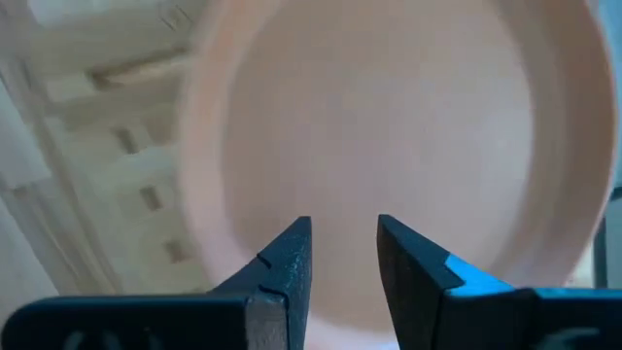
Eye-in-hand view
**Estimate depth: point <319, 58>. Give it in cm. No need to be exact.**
14

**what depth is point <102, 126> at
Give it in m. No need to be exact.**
0.13

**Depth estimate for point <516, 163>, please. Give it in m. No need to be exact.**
0.18

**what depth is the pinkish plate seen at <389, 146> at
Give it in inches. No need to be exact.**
6

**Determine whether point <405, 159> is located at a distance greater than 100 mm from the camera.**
Yep

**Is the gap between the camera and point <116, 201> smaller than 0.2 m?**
Yep

